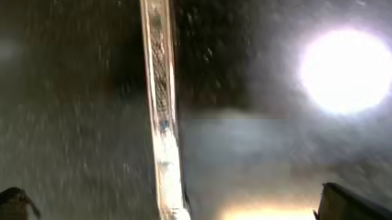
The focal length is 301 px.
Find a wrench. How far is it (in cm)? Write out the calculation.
Location: (157, 93)
Edges: (147, 90), (175, 87)
Size in pixels = √((175 − 147)² + (90 − 87)²) = 28 px
Physical size ≈ 1.3 cm
Depth = focal length × physical size ÷ size in pixels = 301 × 1.3 ÷ 28 = 14.0 cm
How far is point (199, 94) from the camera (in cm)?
14.3
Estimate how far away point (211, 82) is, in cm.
14.0
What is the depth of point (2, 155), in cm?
17.2
